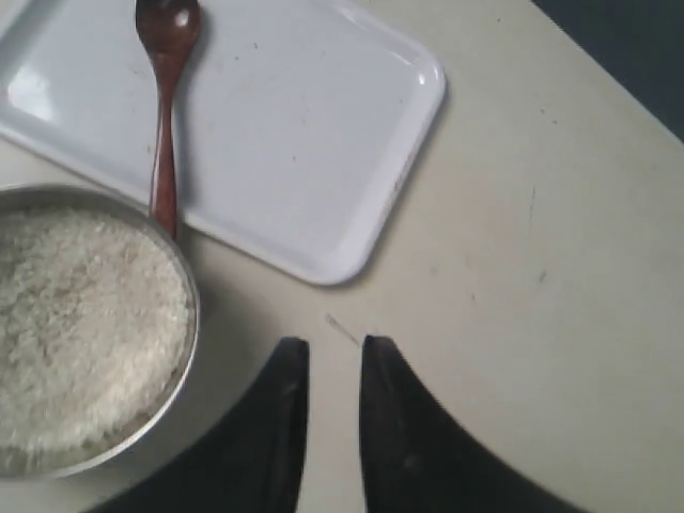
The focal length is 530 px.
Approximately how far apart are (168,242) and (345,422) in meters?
0.16

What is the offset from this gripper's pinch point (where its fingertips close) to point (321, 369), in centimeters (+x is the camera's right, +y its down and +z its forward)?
(-1.2, 5.2, 21.1)

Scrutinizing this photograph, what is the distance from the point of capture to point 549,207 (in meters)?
0.39

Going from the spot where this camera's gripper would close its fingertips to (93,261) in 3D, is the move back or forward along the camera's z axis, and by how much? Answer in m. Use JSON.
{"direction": "forward", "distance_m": 0.153}

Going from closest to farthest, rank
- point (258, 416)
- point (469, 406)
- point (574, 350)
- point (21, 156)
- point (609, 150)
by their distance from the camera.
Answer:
point (258, 416) → point (21, 156) → point (469, 406) → point (574, 350) → point (609, 150)

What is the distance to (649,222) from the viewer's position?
1.338 ft

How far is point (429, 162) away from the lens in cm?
37.1

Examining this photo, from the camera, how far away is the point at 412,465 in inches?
2.74

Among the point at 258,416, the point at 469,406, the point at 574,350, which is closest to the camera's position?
the point at 258,416

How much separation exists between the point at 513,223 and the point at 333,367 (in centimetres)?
16.4

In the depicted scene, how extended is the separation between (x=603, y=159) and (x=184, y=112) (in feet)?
1.01

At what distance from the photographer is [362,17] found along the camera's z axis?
0.37m

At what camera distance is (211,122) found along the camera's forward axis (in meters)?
0.34

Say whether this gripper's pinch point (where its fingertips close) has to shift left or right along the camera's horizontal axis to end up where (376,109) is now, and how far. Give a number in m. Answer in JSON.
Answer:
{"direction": "right", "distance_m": 0.025}

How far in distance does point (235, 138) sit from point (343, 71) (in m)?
0.09

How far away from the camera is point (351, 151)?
14.07 inches

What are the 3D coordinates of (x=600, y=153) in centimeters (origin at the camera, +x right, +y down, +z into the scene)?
(19.9, -6.3, 40.7)

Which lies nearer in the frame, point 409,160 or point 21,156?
point 21,156

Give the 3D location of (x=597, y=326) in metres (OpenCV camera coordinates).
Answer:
(0.185, 0.066, 0.383)

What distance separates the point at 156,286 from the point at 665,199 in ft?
1.25

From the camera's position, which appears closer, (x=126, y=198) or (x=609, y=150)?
(x=126, y=198)

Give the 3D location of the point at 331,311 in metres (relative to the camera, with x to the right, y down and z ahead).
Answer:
(-0.006, 0.049, 0.338)

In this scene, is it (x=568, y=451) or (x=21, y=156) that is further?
(x=568, y=451)

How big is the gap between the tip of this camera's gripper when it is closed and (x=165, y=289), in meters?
0.18

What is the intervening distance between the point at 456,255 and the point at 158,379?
20.6 cm

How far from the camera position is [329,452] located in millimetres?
325

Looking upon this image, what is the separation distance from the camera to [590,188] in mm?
400
